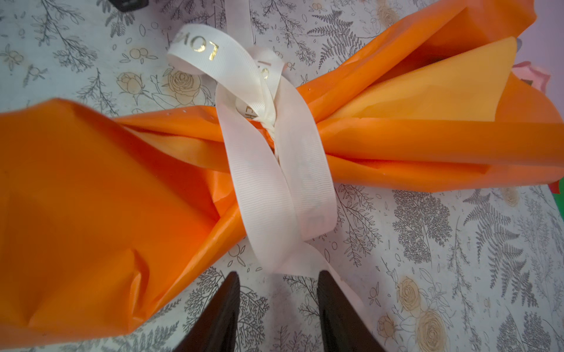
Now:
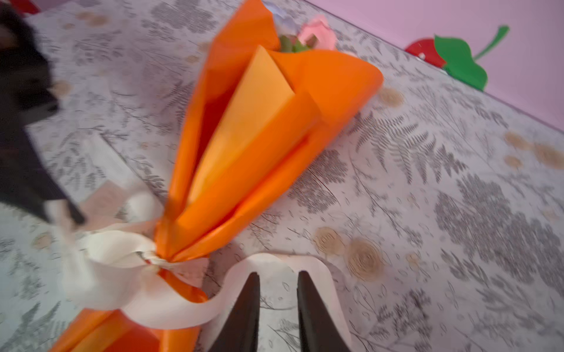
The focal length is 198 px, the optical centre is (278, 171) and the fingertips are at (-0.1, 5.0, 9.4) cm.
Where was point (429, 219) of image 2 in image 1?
[493, 333]
